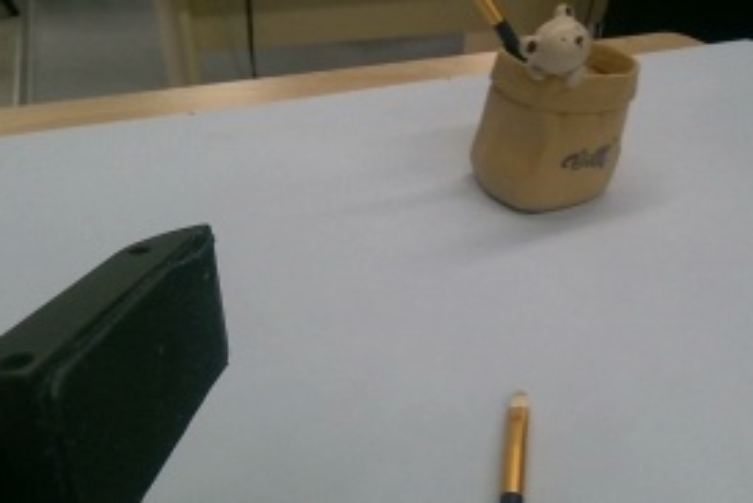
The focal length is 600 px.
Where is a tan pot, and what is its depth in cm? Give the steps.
Pixel: (548, 147)
Endpoints: (485, 107), (618, 142)
Span in the image = √((618 − 485)² + (142 − 107)²) = 138 px
True span ≈ 7.4 cm
Depth = focal length × true span ÷ span in the image = 600 × 7.4 ÷ 138 = 32.2 cm
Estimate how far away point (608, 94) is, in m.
0.300
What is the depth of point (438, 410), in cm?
21.4
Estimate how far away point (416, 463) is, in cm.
19.6
